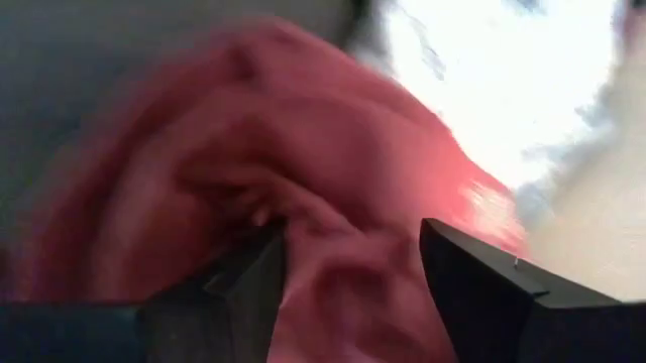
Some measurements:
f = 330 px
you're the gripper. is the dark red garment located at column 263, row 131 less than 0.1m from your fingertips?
Yes.
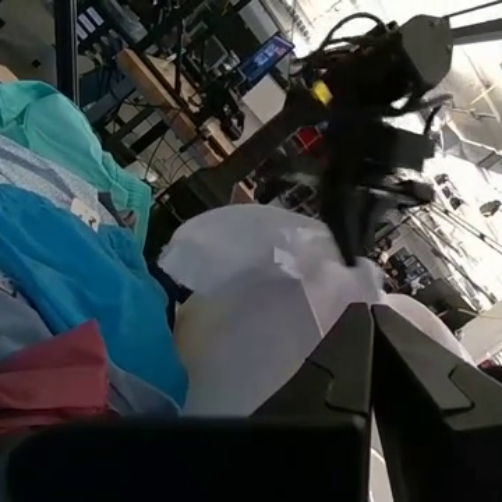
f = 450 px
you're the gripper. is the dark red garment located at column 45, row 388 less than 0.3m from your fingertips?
Yes.
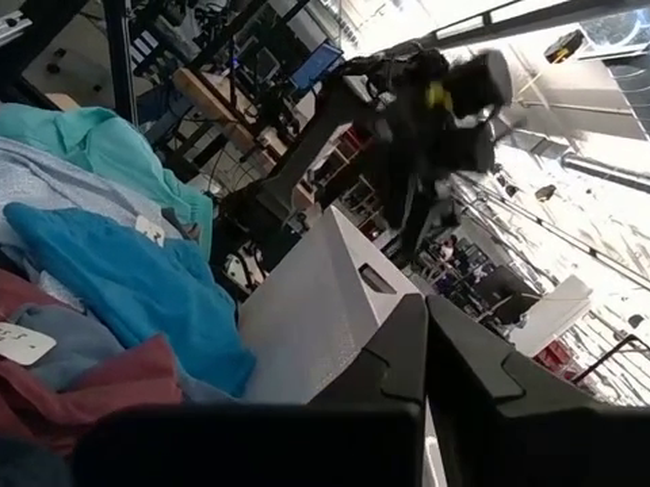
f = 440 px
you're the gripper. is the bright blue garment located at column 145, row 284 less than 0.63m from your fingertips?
Yes.
